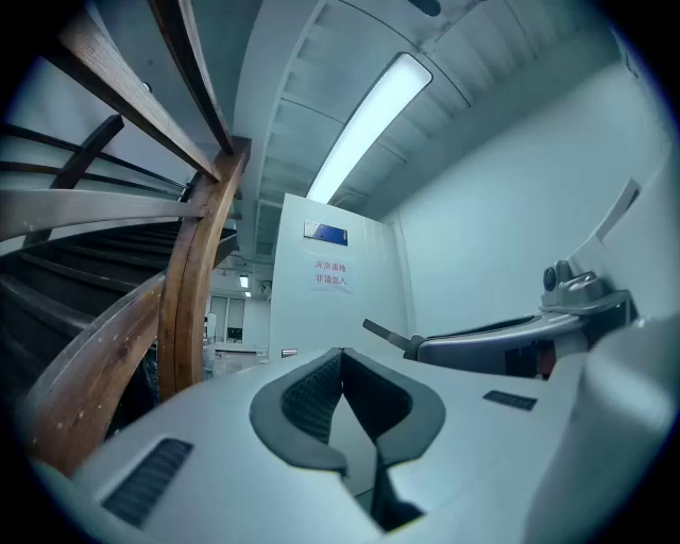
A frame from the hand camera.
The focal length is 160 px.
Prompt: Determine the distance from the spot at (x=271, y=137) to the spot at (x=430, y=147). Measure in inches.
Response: 49.9

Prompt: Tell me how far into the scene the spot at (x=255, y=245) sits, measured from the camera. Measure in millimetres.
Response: 2235

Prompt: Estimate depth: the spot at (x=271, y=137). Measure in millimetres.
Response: 988

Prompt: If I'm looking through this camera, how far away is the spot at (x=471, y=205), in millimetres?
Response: 752

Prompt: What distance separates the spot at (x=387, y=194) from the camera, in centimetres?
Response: 138.2

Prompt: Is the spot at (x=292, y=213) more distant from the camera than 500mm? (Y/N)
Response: Y

